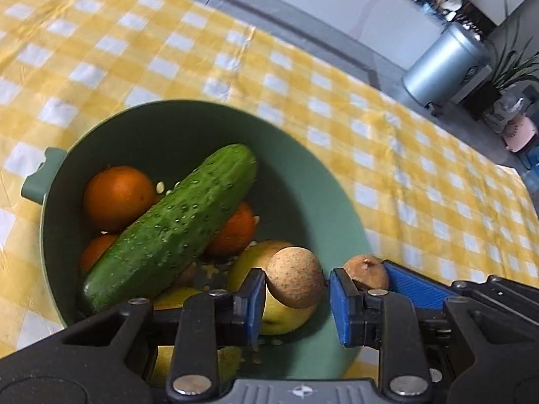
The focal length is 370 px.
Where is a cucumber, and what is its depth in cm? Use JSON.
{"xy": [175, 231], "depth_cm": 18.3}
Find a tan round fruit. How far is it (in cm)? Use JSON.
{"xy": [295, 280], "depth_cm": 15.0}
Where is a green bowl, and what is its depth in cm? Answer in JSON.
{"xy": [301, 204], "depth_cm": 27.8}
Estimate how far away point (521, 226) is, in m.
0.601
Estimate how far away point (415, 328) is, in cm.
8.1
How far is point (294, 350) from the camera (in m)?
0.227
